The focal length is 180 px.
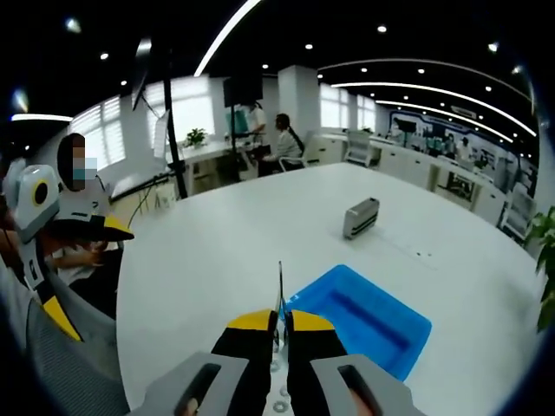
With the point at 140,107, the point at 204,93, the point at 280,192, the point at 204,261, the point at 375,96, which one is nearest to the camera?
the point at 204,261

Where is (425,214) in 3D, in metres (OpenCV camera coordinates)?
(0.492, -0.026, 0.474)

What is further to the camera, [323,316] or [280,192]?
[280,192]

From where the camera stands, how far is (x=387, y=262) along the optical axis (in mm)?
315

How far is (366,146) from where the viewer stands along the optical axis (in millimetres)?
2350

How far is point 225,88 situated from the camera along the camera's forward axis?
4.958ft

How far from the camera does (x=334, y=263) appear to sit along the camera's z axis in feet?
1.077

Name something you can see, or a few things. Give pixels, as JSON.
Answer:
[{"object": "tweezers", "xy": [279, 290]}]

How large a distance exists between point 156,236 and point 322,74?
17.512 ft

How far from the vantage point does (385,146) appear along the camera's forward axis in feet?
7.107

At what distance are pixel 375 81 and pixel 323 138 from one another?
106.65 inches

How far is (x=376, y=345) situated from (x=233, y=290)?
0.234 metres

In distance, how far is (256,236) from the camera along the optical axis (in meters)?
0.414

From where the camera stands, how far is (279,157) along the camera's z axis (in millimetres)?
2128

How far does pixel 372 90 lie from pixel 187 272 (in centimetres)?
691.5

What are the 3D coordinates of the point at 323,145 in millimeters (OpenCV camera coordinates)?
(819, -1418, 3089)

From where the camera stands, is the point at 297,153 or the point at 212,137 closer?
the point at 297,153

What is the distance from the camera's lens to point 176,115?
2.965 metres
